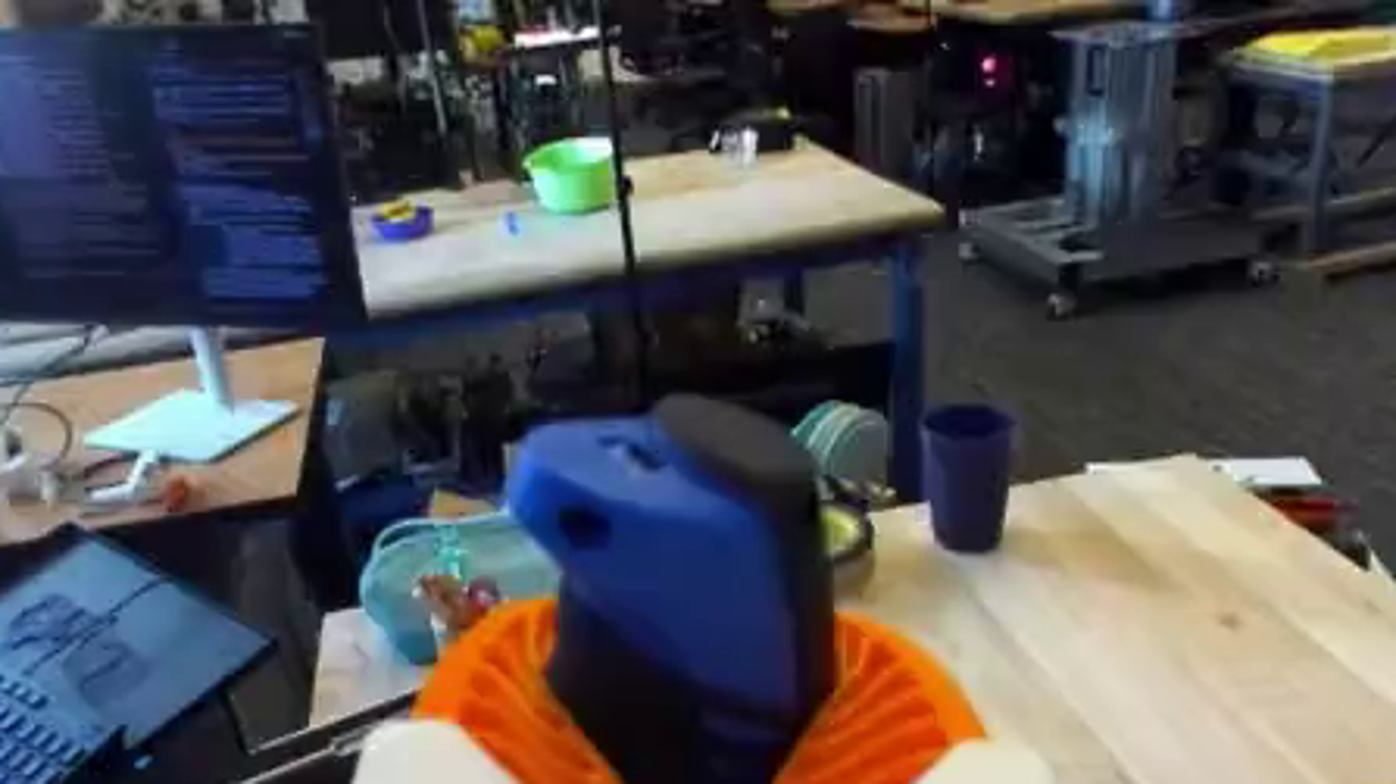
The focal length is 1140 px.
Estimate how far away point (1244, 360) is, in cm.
328.3
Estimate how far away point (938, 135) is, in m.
4.63
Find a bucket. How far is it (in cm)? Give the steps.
Pixel: (573, 173)
Edges: (529, 174), (613, 174)
Apparent span = 613 - 529 = 84 px
Real span: about 18.3 cm
Distance from the camera = focal length * real span / apparent span = 1140 * 18.3 / 84 = 248.4 cm
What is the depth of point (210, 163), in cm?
140.0
